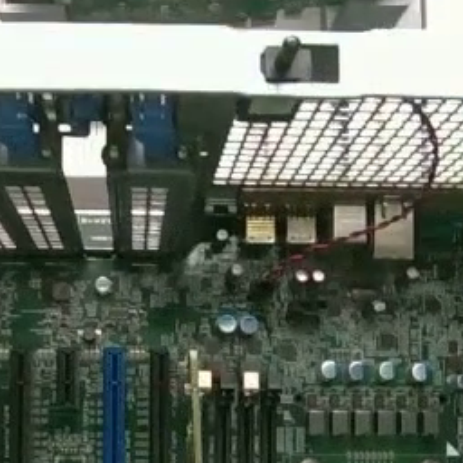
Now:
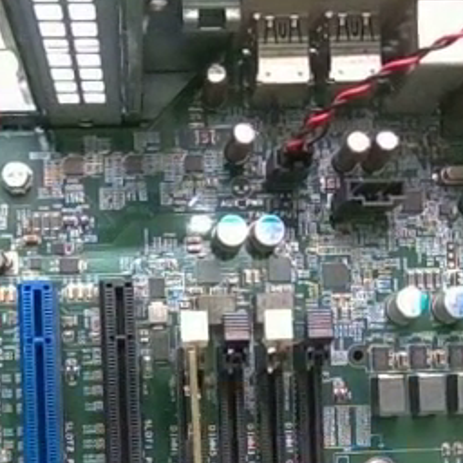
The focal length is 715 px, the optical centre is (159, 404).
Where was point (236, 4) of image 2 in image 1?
[234, 203]
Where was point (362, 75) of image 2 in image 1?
[305, 240]
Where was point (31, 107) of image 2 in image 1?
[116, 249]
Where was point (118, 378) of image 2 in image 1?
[158, 406]
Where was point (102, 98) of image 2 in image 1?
[157, 246]
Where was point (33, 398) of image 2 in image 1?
[109, 416]
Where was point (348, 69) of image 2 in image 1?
[296, 236]
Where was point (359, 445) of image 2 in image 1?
[297, 451]
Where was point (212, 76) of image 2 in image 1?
[219, 236]
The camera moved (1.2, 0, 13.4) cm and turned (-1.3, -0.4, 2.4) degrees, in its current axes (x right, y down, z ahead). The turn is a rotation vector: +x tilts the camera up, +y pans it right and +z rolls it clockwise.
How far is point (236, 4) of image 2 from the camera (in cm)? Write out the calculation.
In image 1: (234, 203)
Lens distortion: too large to triangulate
Depth by eye ≈ 16.4 cm
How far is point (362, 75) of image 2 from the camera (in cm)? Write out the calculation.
In image 1: (305, 240)
Lens distortion: small
With the camera's turn undone = (305, 240) rotated by (1.3, 0.4, -2.4) degrees = (304, 216)
Shift in y = 216 - 75 = 141 px
Pixels from centre = 216 - 404 = -188 px
Depth = (focal length · move down - pixels from centre · move ahead) / shift = (715 · 0 - (-188) · 13.4) / 141 = (0 - (-2519.2)) / 141 = 2519.2 / 141 = 17.9 cm
